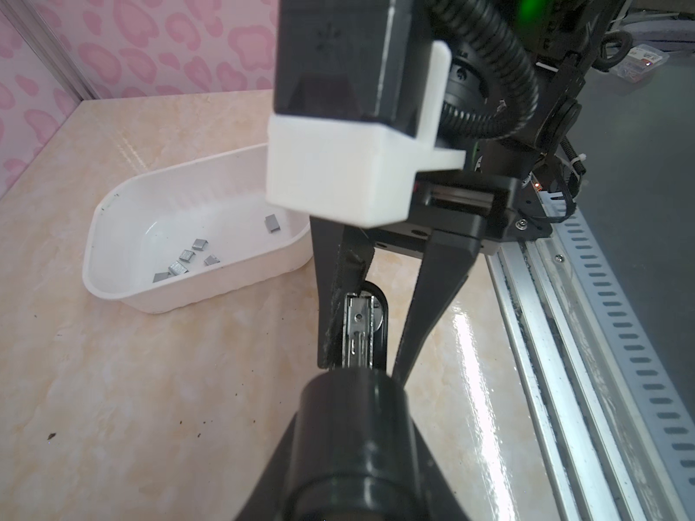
Depth to the white tray at pixel <213, 289>, please.
(A) 668 millimetres
(B) 155 millimetres
(C) 322 millimetres
(D) 1385 millimetres
=> (C)
distance from camera to the glossy tabletop at pixel <124, 406>?
(A) 43 millimetres
(B) 287 millimetres
(C) 153 millimetres
(D) 81 millimetres
=> (B)
quick check: pixel <405, 187> or pixel <137, 395> closer to cam?
(A) pixel <405, 187>
(B) pixel <137, 395>
=> (A)
Pixel <591, 495> is how far from the camera?
(A) 56 millimetres
(B) 231 millimetres
(C) 27 millimetres
(D) 113 millimetres
=> (B)
In this picture, how far from the camera is pixel <452, 349>?
(A) 562 millimetres
(B) 295 millimetres
=> (B)
